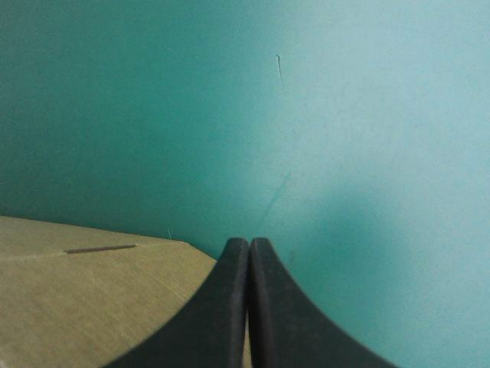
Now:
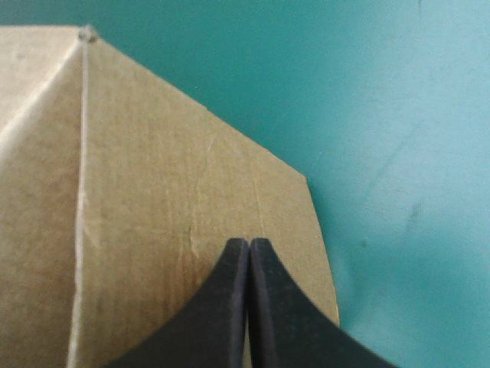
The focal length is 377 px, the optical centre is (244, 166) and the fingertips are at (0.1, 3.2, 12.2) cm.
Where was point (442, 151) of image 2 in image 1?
[308, 200]
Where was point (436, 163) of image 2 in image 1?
[305, 212]
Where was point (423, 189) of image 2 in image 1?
[298, 236]
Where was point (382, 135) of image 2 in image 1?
[257, 188]
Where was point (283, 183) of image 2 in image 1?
[174, 258]
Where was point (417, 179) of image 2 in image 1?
[292, 227]
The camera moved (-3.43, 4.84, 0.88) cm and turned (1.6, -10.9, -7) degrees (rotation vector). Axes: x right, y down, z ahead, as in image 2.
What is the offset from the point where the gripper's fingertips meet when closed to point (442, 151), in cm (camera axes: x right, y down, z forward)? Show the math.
In image 1: (308, 200)
Lens distortion: small
Corrected for the turn = (308, 200) rotated by (-1.6, 10.9, 7) degrees = (380, 225)
Parallax in y = 225 − 151 = 74 px
Pixels from centre = 225 − 166 = 59 px
Depth = (focal length × move down − pixels from centre × move ahead) / parallax = (377 × 4.84 − 59 × 0.88) / 74 = (1824.68 − 51.92) / 74 = 1772.76 / 74 = 24.0 cm
Right of the camera ≈ 12.5 cm
Down from the camera ≈ -0.9 cm
From the fingertips = (right, down, depth) − fingertips = (12.5, -0.9, 24.0) − (0.1, 3.2, 12.2) = (12.4, -4.1, 11.8) cm
Would the fingertips close on that exact spot? no
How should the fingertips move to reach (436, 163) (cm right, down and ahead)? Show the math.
In image 1: (305, 212)
Lens distortion: small
Corrected for the turn = (305, 212) rotated by (-1.6, 10.9, 7) degrees = (375, 237)
Parallax in y = 237 − 163 = 74 px
Pixels from centre = 237 − 166 = 71 px
Depth = (focal length × move down − pixels from centre × move ahead) / parallax = (377 × 4.84 − 71 × 0.88) / 74 = (1824.68 − 62.48) / 74 = 1762.2 / 74 = 23.8 cm
Right of the camera = (x − centre x) × depth / focal length = (436 − 244) × 23.8 / 377 = 12.1 cm
Down from the camera = (y − centre y) × depth / focal length = (163 − 166) × 23.8 / 377 = -0.2 cm
From the fingertips = (right, down, depth) − fingertips = (12.1, -0.2, 23.8) − (0.1, 3.2, 12.2) = (12.0, -3.4, 11.6) cm
Would the fingertips close on that exact spot? no
